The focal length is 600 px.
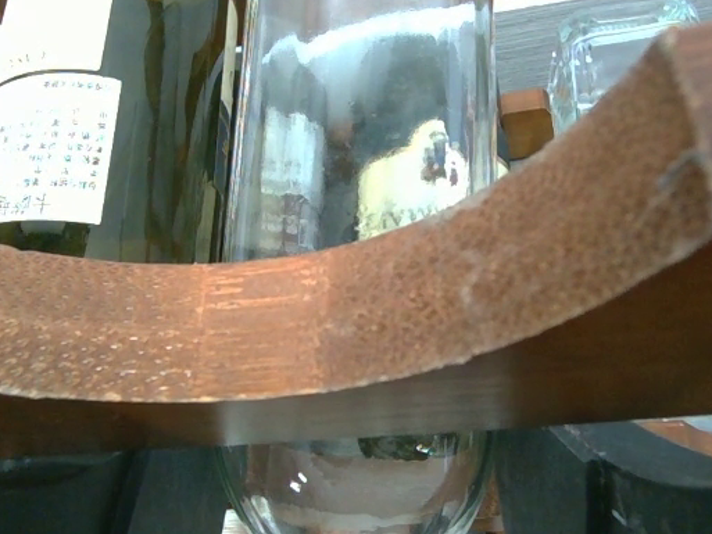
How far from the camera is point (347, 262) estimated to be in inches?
2.54

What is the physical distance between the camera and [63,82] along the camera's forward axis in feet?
0.552

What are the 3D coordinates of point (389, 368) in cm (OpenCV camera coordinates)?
(0.3, 1.0, 5.7)

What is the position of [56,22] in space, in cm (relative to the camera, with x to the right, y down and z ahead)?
(-8.7, -7.1, 17.8)

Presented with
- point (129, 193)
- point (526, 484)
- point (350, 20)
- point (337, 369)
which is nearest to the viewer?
point (337, 369)

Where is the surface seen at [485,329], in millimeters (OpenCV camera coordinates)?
(11, 6, 53)

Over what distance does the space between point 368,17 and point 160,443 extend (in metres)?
0.089

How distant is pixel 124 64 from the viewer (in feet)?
0.570

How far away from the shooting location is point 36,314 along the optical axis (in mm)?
61

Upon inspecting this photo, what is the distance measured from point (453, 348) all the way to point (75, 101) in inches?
5.89

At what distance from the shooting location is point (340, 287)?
6.3cm

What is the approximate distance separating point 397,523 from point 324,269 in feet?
0.197

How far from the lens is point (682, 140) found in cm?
4.1

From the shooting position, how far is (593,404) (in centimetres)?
6.6

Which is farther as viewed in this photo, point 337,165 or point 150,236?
point 150,236

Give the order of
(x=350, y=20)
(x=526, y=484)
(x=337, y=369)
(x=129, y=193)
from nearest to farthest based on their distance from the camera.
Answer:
(x=337, y=369) → (x=526, y=484) → (x=350, y=20) → (x=129, y=193)

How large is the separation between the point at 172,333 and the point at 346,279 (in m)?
0.019

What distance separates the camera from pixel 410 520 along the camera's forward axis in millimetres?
104

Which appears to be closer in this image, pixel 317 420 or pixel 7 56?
pixel 317 420

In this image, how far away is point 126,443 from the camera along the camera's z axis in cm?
7.1

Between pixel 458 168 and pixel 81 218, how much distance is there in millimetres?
99
